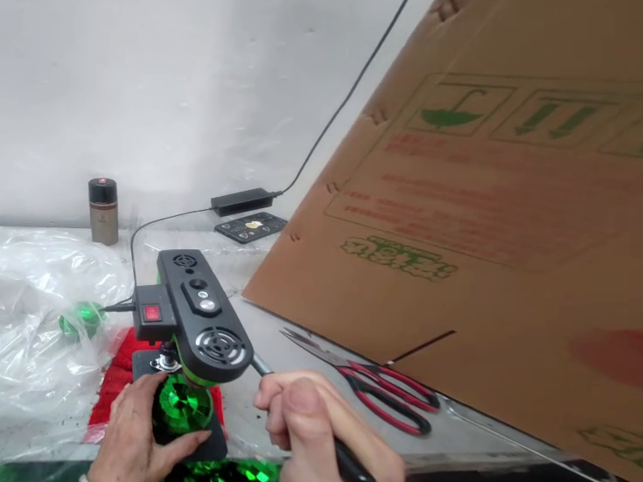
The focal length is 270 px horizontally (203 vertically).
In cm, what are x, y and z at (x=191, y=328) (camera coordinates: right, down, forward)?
(-8.0, 8.6, 19.0)

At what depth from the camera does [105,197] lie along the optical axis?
449 millimetres

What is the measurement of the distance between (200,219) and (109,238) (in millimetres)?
225

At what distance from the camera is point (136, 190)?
583 mm

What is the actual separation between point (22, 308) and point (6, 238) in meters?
0.23

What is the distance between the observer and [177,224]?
0.50 m

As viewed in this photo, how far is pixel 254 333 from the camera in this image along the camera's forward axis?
49.0 cm

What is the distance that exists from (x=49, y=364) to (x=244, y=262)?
393 mm

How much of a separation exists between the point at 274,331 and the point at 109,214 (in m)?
0.45

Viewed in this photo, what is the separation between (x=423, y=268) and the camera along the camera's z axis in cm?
45.2

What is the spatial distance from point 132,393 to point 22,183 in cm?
64.4

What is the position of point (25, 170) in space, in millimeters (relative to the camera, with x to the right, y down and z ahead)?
(-598, -233, 408)

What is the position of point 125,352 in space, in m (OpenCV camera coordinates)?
(-0.245, 0.220, 0.327)

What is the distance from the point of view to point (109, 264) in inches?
13.88

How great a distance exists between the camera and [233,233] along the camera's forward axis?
51.9 cm

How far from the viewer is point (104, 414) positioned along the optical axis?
0.830 feet

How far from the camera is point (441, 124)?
36.3 centimetres
